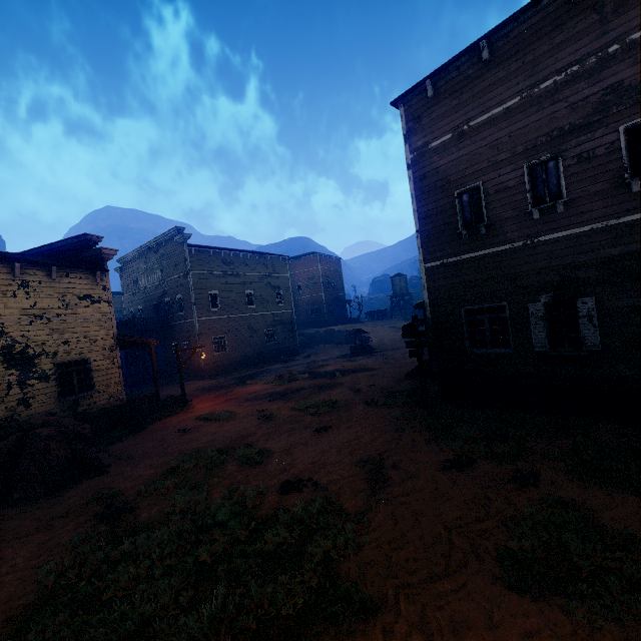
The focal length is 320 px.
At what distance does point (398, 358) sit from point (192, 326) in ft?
55.7

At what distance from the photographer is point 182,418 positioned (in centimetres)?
1462

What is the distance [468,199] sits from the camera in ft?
48.6

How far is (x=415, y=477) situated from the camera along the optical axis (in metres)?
6.79

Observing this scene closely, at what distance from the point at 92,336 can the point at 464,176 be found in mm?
15756

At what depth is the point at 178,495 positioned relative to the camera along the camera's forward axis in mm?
7305

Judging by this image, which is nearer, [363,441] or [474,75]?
[363,441]

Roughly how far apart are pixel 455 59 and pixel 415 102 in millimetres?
1646

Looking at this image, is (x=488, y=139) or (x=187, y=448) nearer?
(x=488, y=139)

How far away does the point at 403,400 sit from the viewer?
12117 mm

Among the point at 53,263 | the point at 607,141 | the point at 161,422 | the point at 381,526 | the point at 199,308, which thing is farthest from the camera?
the point at 199,308

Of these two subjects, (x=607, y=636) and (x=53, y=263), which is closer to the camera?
(x=607, y=636)

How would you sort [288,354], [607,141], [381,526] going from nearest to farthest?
[381,526] → [607,141] → [288,354]

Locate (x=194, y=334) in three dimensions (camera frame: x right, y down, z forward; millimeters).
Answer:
(-10558, 1136, 26922)

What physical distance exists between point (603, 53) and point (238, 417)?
621 inches

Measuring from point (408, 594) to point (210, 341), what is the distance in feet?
84.8

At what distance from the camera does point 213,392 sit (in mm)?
20156

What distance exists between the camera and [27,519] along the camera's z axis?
7.42 m

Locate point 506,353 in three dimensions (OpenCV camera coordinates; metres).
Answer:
(5.73, 1.00, 9.89)

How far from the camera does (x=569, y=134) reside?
8.30 m

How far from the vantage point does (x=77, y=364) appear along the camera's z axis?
1324cm

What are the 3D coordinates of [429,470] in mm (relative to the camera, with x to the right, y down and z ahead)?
(2355, 3245, 6945)

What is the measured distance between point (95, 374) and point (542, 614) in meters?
15.8
